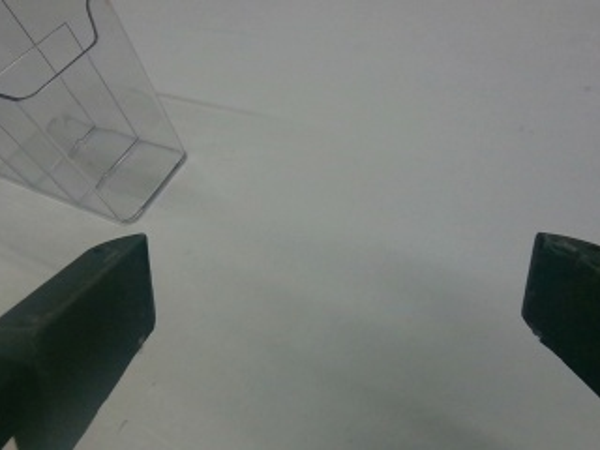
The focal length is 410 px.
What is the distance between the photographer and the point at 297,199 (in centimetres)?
21.8

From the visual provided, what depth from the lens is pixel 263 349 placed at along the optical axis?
0.571 feet

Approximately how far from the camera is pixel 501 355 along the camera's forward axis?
15.8cm

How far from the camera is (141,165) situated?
0.249 m

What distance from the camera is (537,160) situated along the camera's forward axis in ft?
0.681

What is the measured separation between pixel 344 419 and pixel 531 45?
0.828ft

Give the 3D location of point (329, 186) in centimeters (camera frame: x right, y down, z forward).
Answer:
(1.6, -2.1, 21.9)

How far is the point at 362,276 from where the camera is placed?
18.6 centimetres

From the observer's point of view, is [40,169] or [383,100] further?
[383,100]

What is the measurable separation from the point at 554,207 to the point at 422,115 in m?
0.088

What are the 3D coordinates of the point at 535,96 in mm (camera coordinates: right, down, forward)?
(135, -74, 233)

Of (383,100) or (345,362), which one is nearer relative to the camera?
(345,362)

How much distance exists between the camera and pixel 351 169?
8.80 inches

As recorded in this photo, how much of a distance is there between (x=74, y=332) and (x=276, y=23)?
12.42 inches

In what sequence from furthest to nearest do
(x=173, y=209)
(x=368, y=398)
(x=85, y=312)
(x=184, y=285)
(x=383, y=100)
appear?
(x=383, y=100) > (x=173, y=209) > (x=184, y=285) > (x=368, y=398) > (x=85, y=312)

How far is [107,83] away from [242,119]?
9.0cm

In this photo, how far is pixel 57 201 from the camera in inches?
9.64

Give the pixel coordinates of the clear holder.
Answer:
[51, 104]
